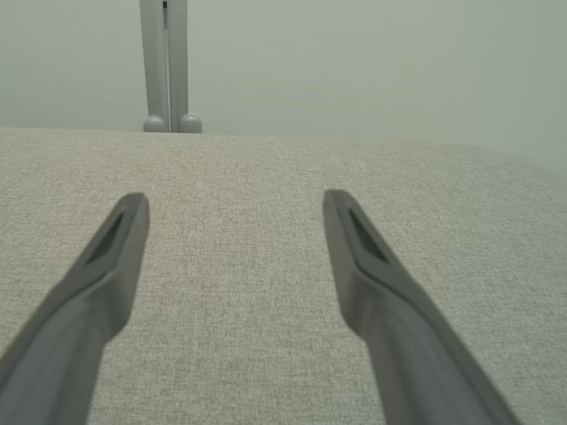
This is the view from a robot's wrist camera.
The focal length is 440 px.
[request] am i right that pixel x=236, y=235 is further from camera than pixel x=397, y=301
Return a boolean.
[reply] True
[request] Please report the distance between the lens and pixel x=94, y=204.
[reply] 0.307 m
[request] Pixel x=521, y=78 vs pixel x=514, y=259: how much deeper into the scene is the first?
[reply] 0.482 m
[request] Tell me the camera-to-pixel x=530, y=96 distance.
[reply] 0.831 m
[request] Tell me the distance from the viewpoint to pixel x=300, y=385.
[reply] 0.224 m
